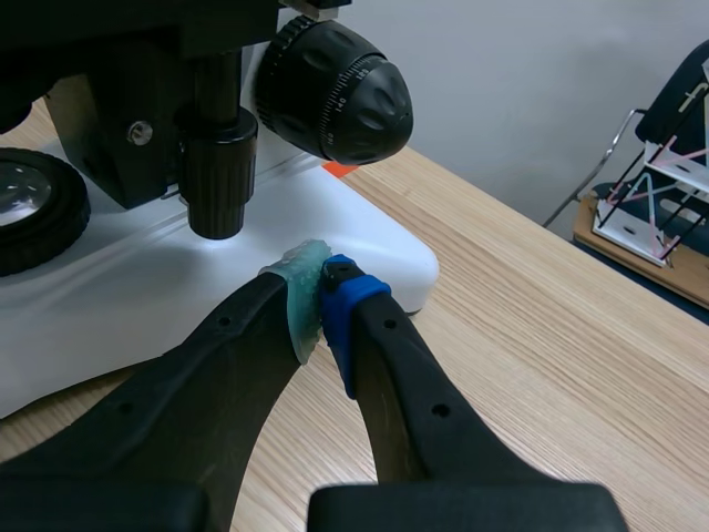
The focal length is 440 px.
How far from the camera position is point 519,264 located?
337 millimetres

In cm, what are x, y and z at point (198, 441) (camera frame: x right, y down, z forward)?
(-2.8, 3.1, 7.4)

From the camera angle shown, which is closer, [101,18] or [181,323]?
[101,18]

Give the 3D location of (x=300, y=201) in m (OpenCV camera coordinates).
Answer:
(-0.033, -0.034, 0.236)

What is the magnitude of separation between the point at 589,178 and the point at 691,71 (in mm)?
272

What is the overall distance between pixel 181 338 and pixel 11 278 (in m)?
0.071

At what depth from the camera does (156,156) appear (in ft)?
0.589

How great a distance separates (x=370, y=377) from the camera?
91mm

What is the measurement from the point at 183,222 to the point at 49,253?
0.172ft

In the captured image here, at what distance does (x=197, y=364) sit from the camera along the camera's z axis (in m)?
0.076

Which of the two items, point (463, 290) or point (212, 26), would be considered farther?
point (463, 290)

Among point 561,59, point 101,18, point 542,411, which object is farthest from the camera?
point 561,59

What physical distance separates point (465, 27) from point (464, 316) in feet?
3.117

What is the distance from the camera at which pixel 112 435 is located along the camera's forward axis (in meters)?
0.060

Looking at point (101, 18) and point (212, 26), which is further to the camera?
point (212, 26)

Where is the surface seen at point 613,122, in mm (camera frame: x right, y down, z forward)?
(628, -353, 1070)

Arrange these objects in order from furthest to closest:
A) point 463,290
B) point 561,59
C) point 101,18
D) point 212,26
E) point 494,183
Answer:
point 494,183 > point 561,59 > point 463,290 > point 212,26 > point 101,18

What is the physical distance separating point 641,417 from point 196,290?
0.880 feet

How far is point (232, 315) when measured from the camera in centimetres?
9.1

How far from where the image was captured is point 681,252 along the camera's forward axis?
3.062 ft

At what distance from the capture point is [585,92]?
41.02 inches

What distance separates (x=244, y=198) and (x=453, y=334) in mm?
169

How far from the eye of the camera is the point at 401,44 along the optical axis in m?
1.081
